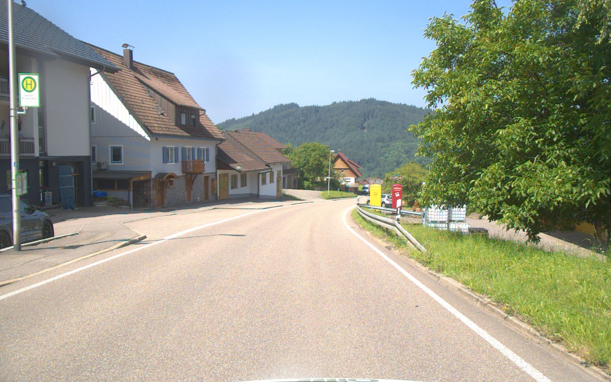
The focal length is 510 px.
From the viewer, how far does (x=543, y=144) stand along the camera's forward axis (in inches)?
483

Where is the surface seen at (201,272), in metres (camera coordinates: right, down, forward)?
(-2.00, 1.47, 9.42)

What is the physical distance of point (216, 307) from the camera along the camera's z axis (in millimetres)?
6712

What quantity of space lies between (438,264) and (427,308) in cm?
338

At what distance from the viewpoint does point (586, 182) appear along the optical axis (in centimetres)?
1017

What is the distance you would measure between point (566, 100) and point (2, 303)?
44.3 feet

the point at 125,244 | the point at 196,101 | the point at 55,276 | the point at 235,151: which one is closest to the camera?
the point at 55,276

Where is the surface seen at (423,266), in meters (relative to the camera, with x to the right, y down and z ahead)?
(2.35, 1.55, 10.66)

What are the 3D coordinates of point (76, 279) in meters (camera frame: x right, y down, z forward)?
(-3.84, 1.43, 8.42)

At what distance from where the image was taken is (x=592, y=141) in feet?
37.7

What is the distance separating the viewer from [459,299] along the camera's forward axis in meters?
7.46

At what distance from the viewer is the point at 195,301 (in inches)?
272

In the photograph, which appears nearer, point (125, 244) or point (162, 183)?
point (125, 244)

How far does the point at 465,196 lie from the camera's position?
1414 centimetres

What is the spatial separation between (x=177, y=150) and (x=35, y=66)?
1763 cm

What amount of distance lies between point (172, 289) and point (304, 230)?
1276 centimetres

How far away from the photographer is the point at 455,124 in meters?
13.4

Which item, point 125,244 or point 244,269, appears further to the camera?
point 125,244

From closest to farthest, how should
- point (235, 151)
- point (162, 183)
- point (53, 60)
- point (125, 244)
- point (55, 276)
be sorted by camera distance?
point (55, 276), point (125, 244), point (53, 60), point (162, 183), point (235, 151)

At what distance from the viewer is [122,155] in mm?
39472

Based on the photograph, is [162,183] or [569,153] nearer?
[569,153]

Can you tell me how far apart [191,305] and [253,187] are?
58145 millimetres

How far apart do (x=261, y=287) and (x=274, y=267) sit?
6.98 ft
